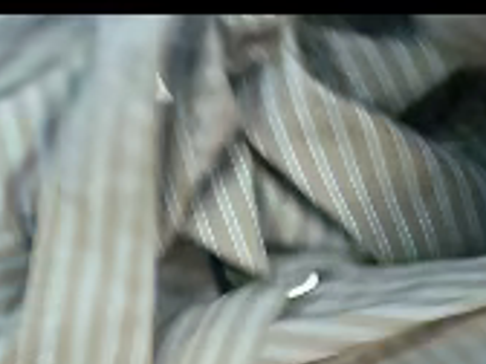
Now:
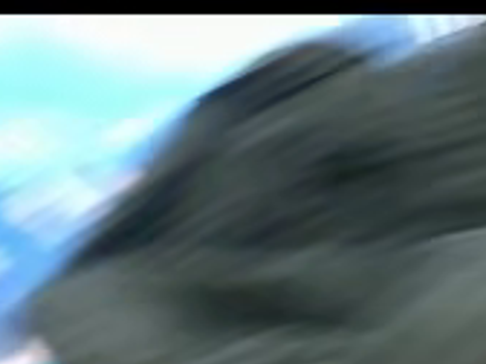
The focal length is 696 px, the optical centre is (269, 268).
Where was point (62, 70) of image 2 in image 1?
out of view
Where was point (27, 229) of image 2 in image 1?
out of view
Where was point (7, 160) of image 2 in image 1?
out of view
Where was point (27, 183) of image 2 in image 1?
out of view
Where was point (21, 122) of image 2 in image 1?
out of view
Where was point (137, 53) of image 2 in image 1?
out of view
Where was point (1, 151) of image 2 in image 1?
out of view
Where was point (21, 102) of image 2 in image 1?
out of view
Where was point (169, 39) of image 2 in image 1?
out of view
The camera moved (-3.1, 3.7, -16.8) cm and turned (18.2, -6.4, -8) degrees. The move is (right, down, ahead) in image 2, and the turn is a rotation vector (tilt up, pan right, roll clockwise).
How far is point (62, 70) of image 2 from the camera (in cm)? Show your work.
Match in image 1: out of view, so can't triangulate
Estimated depth ≈ 46.8 cm
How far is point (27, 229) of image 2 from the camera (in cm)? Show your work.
Match in image 1: out of view, so can't triangulate
Estimated depth ≈ 45.0 cm
